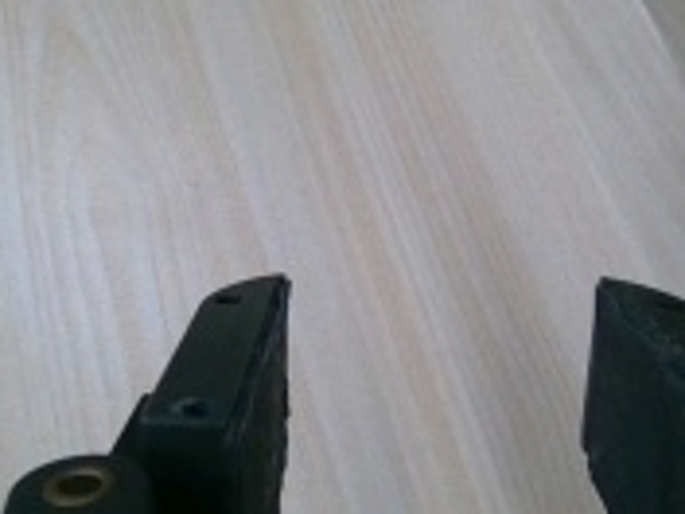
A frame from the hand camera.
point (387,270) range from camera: 20.2 cm
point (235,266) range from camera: 20.9 cm
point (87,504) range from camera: 6.8 cm
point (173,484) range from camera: 7.4 cm
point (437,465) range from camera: 18.6 cm
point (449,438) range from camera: 18.8 cm
